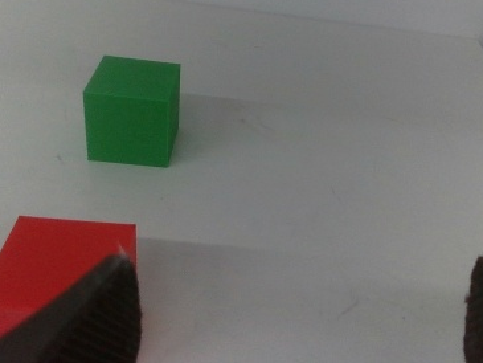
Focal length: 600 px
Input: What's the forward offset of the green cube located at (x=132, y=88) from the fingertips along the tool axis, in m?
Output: 0.249 m
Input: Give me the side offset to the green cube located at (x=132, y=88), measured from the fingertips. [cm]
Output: left by 9.3 cm
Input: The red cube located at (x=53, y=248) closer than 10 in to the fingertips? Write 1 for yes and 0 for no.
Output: 1
